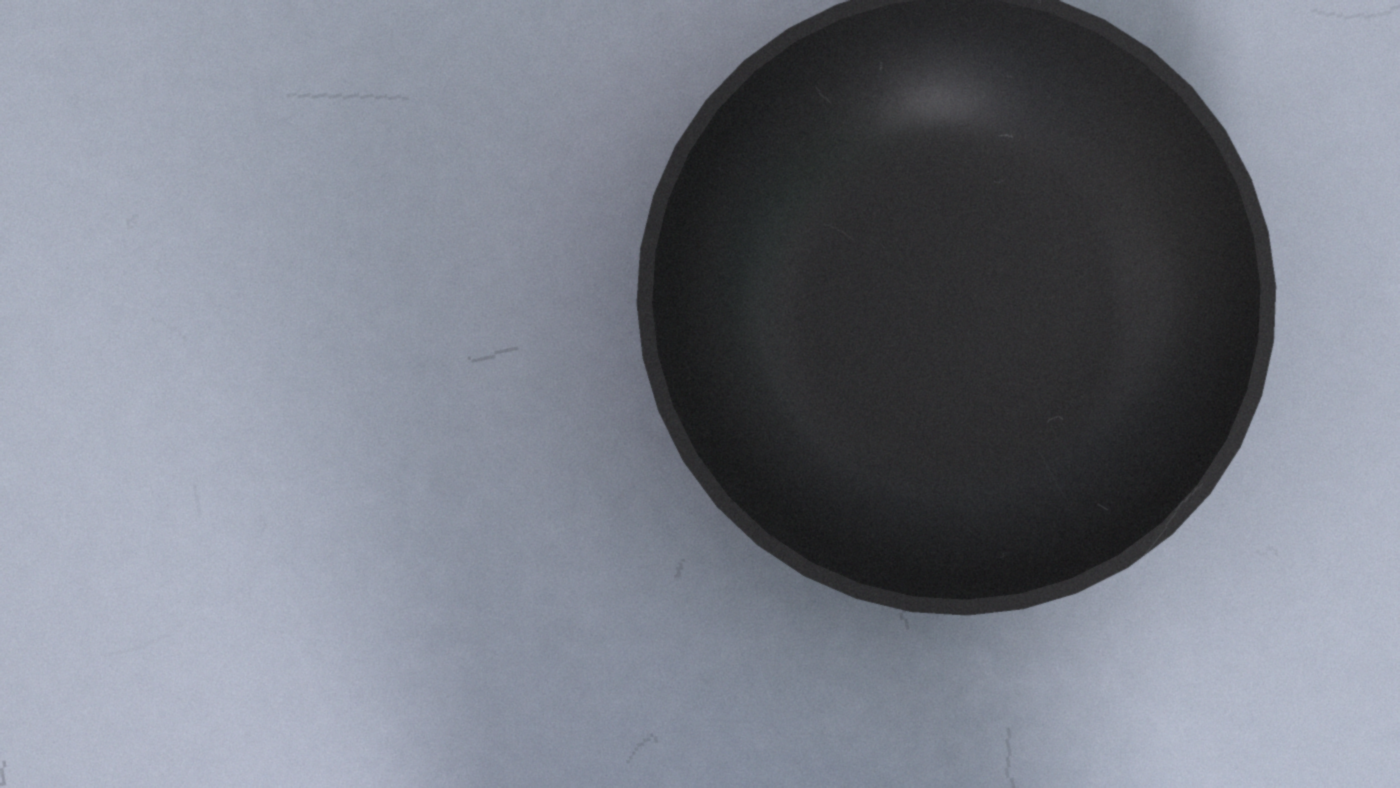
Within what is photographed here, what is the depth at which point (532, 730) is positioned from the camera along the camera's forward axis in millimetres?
525

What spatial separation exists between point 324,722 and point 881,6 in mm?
179

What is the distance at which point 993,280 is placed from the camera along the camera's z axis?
52.9cm

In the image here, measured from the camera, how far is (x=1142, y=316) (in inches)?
20.68

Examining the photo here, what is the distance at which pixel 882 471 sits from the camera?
525 millimetres

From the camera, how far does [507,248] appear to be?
21.07 inches

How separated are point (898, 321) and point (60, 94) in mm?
177

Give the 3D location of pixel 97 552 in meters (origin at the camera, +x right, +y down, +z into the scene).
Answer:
(-0.121, 0.032, 0.530)

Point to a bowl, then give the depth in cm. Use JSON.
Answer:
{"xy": [956, 301], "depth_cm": 52.9}

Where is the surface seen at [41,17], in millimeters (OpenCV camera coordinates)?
(-135, -77, 541)

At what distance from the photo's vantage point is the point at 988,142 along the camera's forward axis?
53.1 cm

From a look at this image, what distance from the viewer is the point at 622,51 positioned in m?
0.54

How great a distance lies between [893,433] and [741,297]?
41 mm

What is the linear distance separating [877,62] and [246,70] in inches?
5.07

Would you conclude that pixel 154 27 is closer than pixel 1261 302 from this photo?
No

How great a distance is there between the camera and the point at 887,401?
0.53 metres
